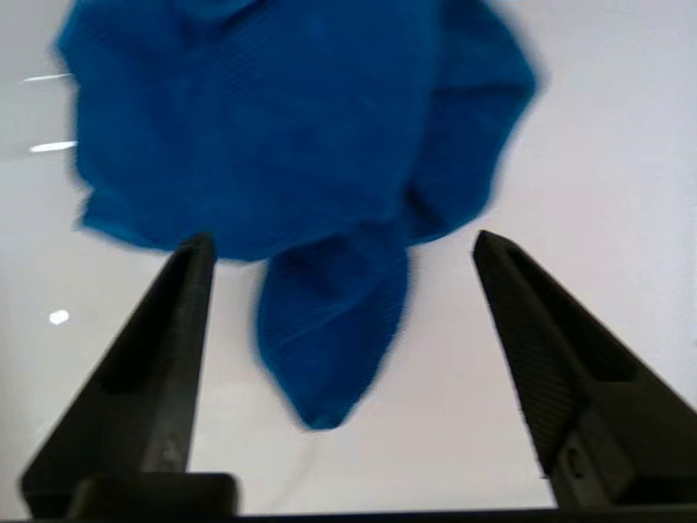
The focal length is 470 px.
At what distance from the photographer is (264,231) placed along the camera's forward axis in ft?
0.526

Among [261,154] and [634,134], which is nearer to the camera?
[261,154]

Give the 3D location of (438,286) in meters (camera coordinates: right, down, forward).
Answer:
(0.045, 0.013, 0.240)

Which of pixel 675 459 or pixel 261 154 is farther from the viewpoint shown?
pixel 261 154

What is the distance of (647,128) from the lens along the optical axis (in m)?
0.233

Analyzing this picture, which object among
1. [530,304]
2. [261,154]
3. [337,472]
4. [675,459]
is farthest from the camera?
[337,472]

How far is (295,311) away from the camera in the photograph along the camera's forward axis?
0.225m

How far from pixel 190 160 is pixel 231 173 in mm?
16

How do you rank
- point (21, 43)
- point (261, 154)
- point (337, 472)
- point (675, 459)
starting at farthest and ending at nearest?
point (337, 472)
point (21, 43)
point (261, 154)
point (675, 459)

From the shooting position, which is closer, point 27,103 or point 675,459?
point 675,459

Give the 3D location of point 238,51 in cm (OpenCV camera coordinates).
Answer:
(-3.4, -6.5, 14.2)

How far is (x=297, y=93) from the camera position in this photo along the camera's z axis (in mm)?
144

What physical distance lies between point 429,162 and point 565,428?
5.78 inches

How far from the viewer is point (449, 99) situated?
207 millimetres

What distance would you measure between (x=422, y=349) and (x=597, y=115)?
141 mm

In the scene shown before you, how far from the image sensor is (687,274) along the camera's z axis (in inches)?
9.69

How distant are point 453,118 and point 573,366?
0.500 ft

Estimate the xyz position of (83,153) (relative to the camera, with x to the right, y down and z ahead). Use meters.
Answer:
(-0.097, -0.039, 0.164)

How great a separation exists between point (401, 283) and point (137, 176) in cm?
12.4

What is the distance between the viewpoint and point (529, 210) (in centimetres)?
23.7

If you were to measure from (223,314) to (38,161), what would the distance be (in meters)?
0.115

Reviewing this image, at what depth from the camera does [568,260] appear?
24.1cm

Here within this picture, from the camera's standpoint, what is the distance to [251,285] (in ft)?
0.764
